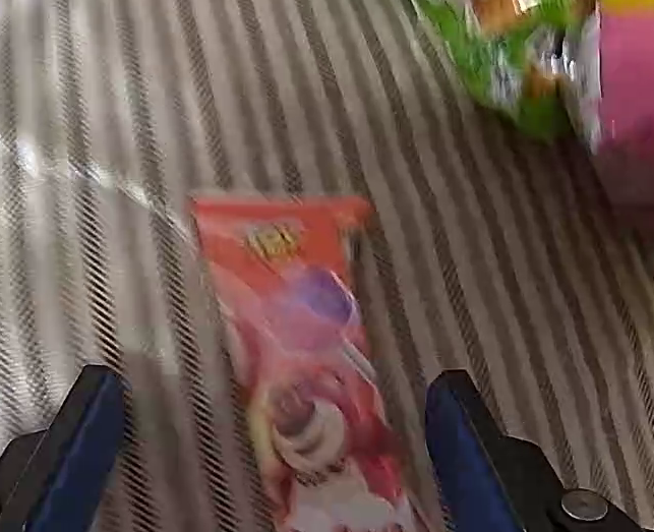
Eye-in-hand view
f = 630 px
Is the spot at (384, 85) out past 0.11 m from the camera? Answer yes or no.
yes
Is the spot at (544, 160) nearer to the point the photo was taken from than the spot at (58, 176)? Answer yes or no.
no
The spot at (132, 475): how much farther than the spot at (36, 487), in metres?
~0.04 m
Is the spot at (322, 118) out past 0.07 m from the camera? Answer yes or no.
yes
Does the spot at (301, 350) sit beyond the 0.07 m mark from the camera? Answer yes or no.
yes
